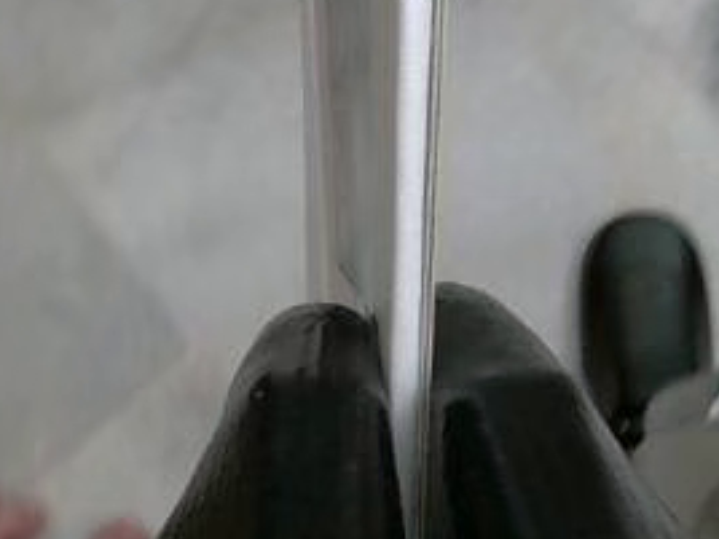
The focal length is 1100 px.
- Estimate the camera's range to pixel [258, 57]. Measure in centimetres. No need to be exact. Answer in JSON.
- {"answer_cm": 67}
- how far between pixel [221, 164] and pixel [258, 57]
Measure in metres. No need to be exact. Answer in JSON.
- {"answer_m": 0.07}
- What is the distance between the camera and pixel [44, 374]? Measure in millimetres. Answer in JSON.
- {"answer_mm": 695}
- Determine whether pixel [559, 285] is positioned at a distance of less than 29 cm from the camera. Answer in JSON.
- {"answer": false}
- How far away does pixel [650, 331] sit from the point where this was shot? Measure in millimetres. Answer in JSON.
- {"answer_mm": 604}
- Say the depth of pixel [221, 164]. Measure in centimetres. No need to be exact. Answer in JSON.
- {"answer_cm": 67}
